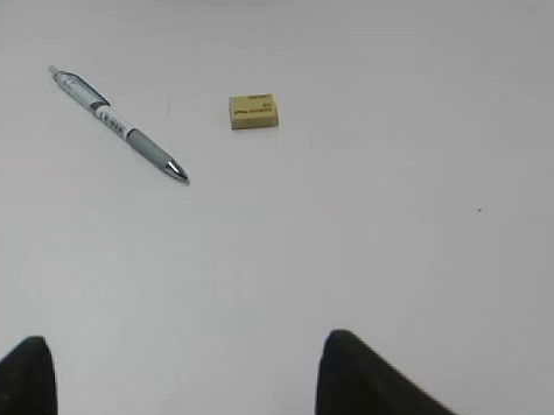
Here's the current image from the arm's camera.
sideways + vertical offset from gripper axis to the pen @ column 72, row 84
Roughly is fine.
=> Left 3 in, up 1 in.
By how much should the gripper move forward to bring its tips level with the pen @ column 72, row 84? Roughly is fine.
=> 14 in.
